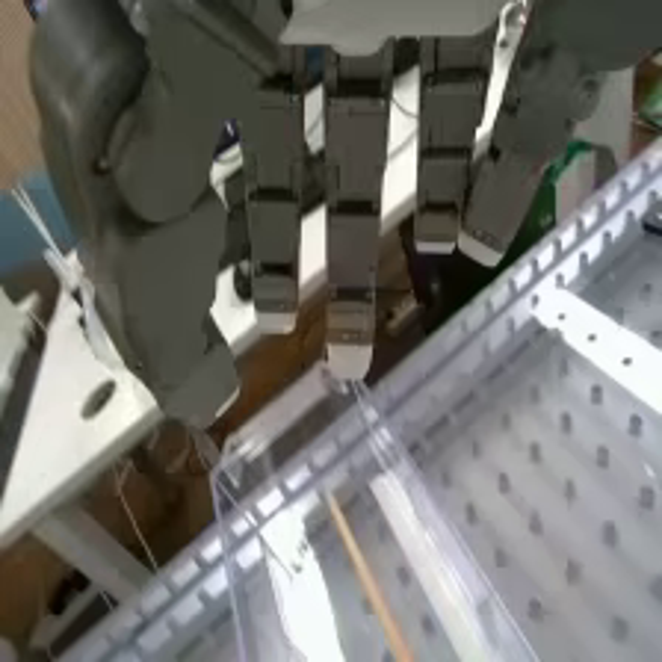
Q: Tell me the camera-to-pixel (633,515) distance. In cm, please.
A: I'd estimate 22.7 centimetres.
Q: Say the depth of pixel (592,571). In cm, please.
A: Roughly 21.9 centimetres.
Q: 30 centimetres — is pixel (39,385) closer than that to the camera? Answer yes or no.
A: No.
